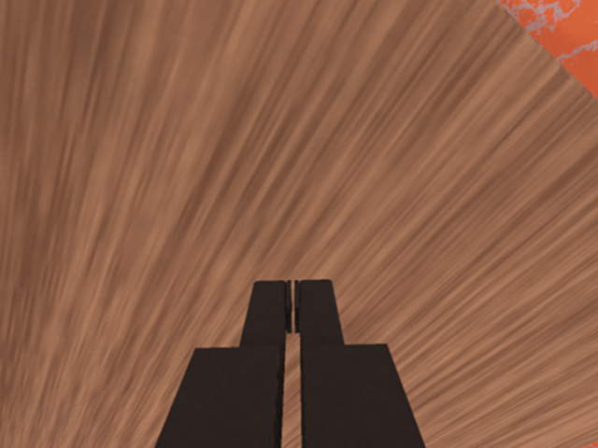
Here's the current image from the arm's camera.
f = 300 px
the surface at x=474, y=307 or the surface at x=407, y=371 closer to end-of-arm tool = surface at x=474, y=307
shift to point the jaws at the surface at x=377, y=49 (cm) = right 3.2, up 9.1
viewer distance to the surface at x=377, y=49 (cm) = 11.1
